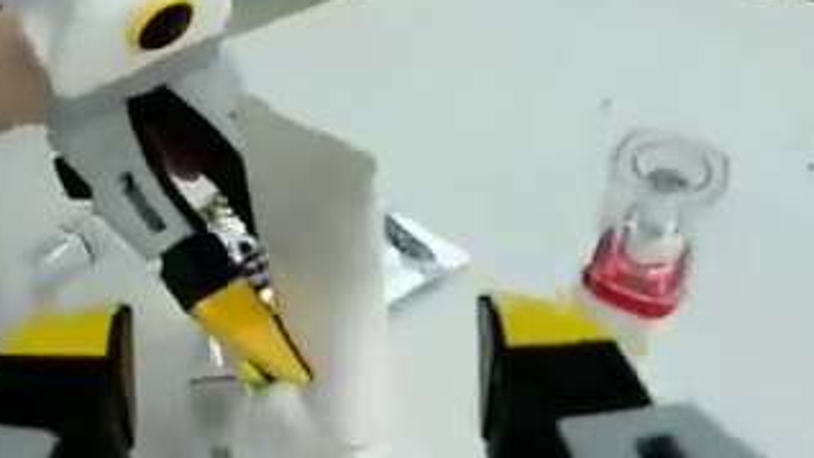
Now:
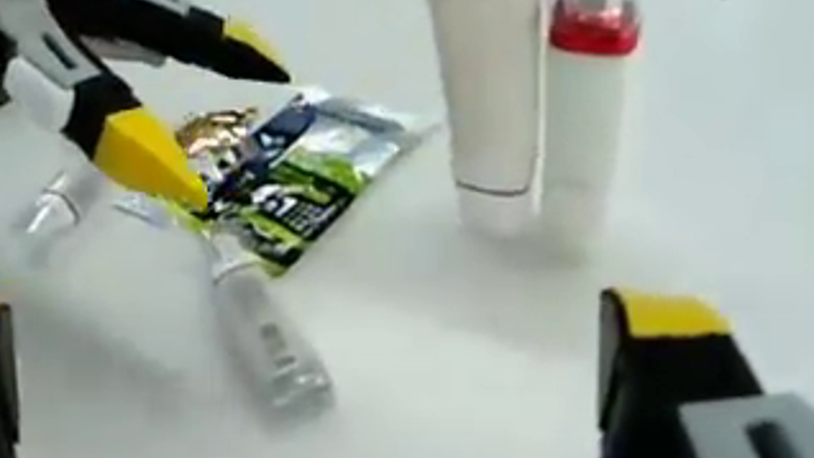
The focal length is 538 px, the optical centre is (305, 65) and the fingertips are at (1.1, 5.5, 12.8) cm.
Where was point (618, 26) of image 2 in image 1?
[661, 288]
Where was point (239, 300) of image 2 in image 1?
[201, 415]
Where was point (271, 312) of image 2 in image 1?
[230, 435]
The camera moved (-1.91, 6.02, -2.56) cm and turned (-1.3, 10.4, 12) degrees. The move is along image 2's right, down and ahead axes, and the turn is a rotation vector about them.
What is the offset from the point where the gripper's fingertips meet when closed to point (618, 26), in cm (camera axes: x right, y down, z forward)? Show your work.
Same point in image 1: (661, 288)
Lens distortion: too large to triangulate
Depth by eye ≈ 17.9 cm
Right of the camera ≈ 11.9 cm
Down from the camera ≈ -1.5 cm
Offset = (right, down, depth) - fingertips = (11.9, -1.5, 17.9) - (1.1, 5.5, 12.8) = (10.8, -7.0, 5.1) cm
Would the fingertips close on that exact spot? no
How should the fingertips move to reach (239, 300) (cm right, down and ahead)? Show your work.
Same point in image 1: (201, 415)
Lens distortion: too large to triangulate
Depth by eye ≈ 23.9 cm
Right of the camera ≈ -3.2 cm
Down from the camera ≈ 11.3 cm
Offset = (right, down, depth) - fingertips = (-3.2, 11.3, 23.9) - (1.1, 5.5, 12.8) = (-4.3, 5.8, 11.1) cm
Would the fingertips close on that exact spot? no
